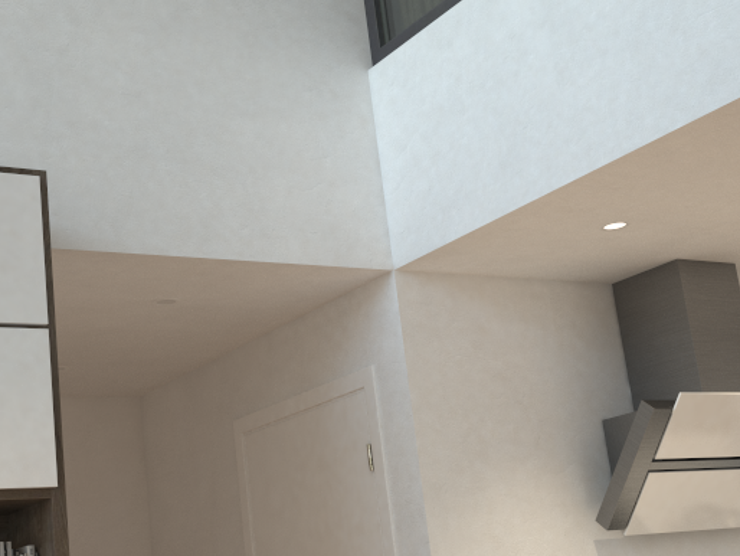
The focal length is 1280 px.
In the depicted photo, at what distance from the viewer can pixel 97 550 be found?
5.38 metres

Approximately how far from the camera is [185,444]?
5.30 meters

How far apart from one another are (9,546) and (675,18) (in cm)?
206

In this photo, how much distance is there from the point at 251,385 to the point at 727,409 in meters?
1.72

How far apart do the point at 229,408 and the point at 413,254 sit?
1.31 meters

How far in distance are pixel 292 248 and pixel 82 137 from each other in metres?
0.73

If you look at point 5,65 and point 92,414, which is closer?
point 5,65

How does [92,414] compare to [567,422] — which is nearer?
[567,422]

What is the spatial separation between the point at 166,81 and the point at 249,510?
1.78 m

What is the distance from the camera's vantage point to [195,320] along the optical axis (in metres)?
4.45

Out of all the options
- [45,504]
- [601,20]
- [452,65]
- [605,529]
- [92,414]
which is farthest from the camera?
[92,414]

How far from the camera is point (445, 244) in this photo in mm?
3916

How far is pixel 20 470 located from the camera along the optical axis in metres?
2.89

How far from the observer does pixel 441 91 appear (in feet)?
13.0

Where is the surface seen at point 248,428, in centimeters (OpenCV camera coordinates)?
(-46, 57, 484)

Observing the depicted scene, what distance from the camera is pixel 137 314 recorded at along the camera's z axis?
4281 millimetres

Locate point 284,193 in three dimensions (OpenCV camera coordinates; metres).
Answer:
(-0.27, -0.26, 3.97)

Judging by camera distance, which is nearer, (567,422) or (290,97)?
(290,97)

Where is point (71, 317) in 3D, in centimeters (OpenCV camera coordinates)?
(-100, 13, 421)

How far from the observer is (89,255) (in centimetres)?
358

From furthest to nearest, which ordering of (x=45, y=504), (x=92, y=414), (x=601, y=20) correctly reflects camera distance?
(x=92, y=414) → (x=601, y=20) → (x=45, y=504)

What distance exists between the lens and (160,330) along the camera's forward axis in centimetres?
454

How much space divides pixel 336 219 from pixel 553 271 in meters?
0.82
